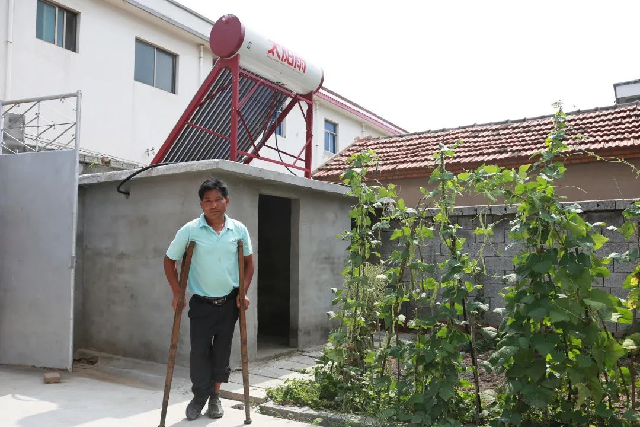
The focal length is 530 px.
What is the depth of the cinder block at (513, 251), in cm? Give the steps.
Opposite edges: (500, 249), (524, 249)
Real size ~ 32.6 cm
Size in pixels = 524 - 500 = 24 px
Distance from the camera = focal length * real size / size in pixels = 530 * 32.6 / 24 = 719.9 cm
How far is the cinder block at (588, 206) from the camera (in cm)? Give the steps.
Opposite edges: (577, 202), (597, 202)
Real size ~ 24.0 cm
Size in pixels = 597 - 577 = 20 px
Distance from the camera = focal length * real size / size in pixels = 530 * 24.0 / 20 = 636.0 cm
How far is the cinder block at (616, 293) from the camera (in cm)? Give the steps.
Opposite edges: (603, 287), (627, 295)
Real size ~ 31.3 cm
Size in pixels = sqrt((627 - 603)**2 + (295 - 287)**2) = 25 px
Distance from the camera = focal length * real size / size in pixels = 530 * 31.3 / 25 = 663.6 cm
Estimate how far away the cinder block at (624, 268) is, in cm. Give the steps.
Opposite edges: (611, 266), (636, 265)
Real size ~ 30.4 cm
Size in pixels = sqrt((636 - 611)**2 + (266 - 265)**2) = 25 px
Distance from the camera = focal length * real size / size in pixels = 530 * 30.4 / 25 = 644.5 cm
